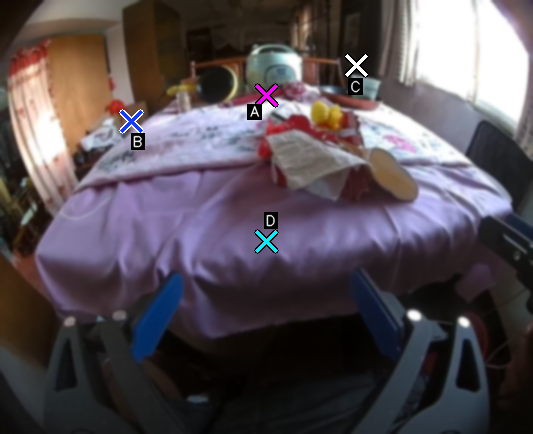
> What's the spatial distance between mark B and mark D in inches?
98.0 inches
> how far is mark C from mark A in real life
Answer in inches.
65.4 inches
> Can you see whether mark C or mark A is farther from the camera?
mark C
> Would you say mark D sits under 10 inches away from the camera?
yes
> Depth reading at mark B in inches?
70.7 inches
